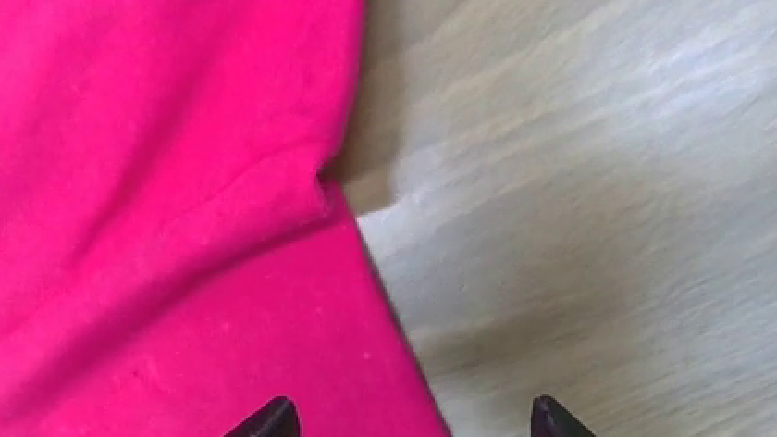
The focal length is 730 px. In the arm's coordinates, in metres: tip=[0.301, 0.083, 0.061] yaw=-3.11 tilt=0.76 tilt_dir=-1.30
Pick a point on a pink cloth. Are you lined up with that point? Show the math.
Pink cloth: at (98, 63)
Where the gripper would land if it went straight down: (455, 369)
Error right in the image ~ -0.094 m
Error up in the image ~ 0.082 m
Image right, in the arm's axes = (cos(yaw), sin(yaw)) = (cos(-3.11), sin(-3.11)) = (-1.000, -0.032)
Image up, in the arm's axes = (-sin(yaw), cos(yaw)) = (0.032, -1.000)
Move = error right * image right + error up * image up = -0.094 * (-1.000, -0.032) + 0.082 * (0.032, -1.000) = (0.097, -0.079) m
Goal = tip + move = (0.301, 0.083) + (0.097, -0.079) = (0.398, 0.004) m
Distance to move = sqrt(0.097**2 + (-0.079)**2) = 0.125 m
Lined up (within 0.02 m)? 0.125 >= 0.02, so no
